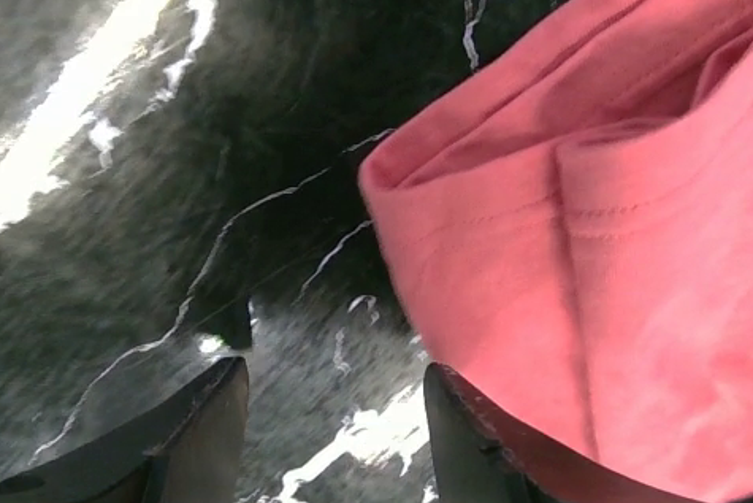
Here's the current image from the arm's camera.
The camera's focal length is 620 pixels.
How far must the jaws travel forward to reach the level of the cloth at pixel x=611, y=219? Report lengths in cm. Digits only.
1.5
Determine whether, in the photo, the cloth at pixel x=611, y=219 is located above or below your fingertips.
above
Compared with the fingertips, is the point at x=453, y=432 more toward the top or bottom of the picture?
bottom
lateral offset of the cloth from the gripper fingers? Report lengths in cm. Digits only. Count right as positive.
5.8
